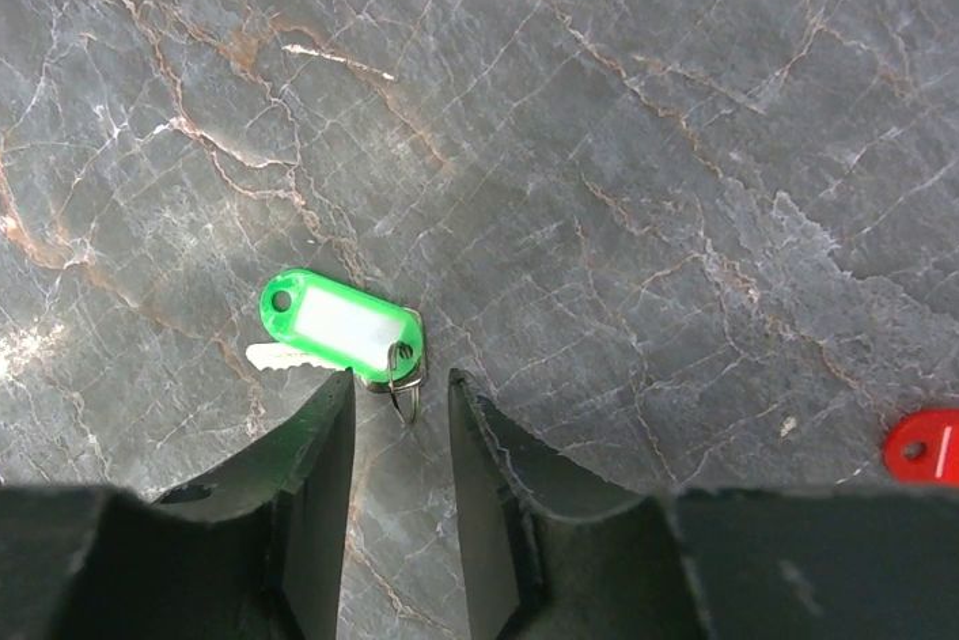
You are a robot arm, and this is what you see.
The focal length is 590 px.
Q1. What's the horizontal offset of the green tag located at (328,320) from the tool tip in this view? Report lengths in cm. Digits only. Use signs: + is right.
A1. -2.1

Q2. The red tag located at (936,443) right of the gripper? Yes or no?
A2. yes

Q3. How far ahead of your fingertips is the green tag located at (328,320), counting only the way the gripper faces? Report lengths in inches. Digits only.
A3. 0.8

